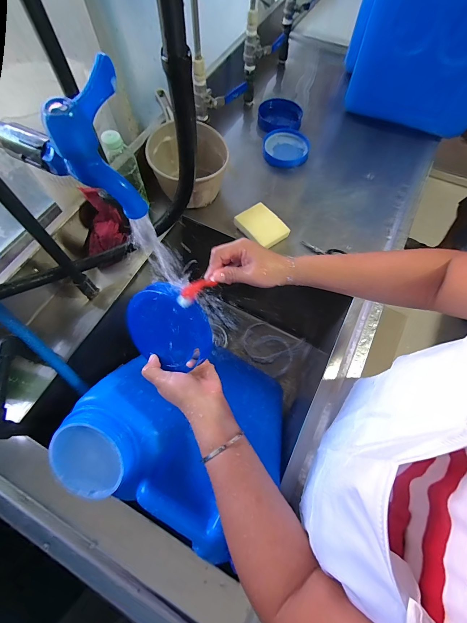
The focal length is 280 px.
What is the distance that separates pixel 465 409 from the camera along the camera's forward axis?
8.21 inches

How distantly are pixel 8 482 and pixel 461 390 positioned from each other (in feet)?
2.054

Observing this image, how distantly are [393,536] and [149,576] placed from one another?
15.02 inches

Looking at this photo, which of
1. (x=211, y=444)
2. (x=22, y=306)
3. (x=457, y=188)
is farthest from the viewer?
(x=457, y=188)

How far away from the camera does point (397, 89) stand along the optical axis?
715 mm

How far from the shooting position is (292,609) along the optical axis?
0.863 ft

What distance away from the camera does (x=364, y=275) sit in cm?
38.7

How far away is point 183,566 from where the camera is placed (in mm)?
409

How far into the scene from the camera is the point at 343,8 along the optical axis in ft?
3.897

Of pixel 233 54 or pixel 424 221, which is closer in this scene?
pixel 233 54

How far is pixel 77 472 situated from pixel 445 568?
0.411 metres

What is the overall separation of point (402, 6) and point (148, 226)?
781 millimetres

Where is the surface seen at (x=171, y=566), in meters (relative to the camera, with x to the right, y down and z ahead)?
(-0.089, 0.368, 0.410)

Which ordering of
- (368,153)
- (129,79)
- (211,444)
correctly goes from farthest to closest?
(368,153)
(129,79)
(211,444)

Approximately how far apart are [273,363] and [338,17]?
55.74 inches

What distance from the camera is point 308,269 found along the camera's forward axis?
0.395 metres

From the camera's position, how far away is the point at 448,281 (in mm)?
349

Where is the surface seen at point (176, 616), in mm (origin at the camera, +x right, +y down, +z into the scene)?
(-76, 405, 377)

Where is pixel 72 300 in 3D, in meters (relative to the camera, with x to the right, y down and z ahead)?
(-0.321, -0.022, 0.566)

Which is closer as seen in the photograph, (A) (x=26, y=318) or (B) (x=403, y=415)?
(B) (x=403, y=415)

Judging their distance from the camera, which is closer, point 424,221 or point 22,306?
point 22,306

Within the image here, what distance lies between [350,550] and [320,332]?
27.42 inches

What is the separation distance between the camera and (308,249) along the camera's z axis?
63.7cm
